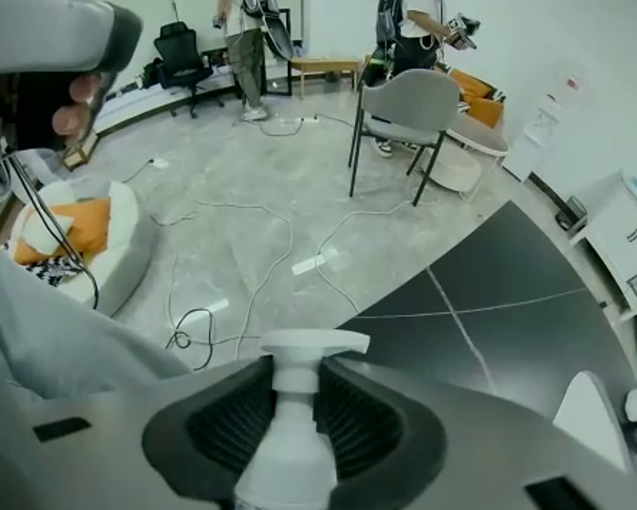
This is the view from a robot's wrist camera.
From where the camera sits, does the spot at pixel (420, 102) lie nearer than the spot at pixel (427, 228)? (yes/no)
yes

What is the distance between the camera and the spot at pixel (334, 267) (m)?
1.10m

Is the spot at pixel (437, 139) at less than 2m from the camera? (yes/no)
yes

At what distance from the camera does the spot at pixel (269, 195) appear (m)?
1.34m

If I'm looking through this camera, how far away is the spot at pixel (246, 214) (m)?
1.24m

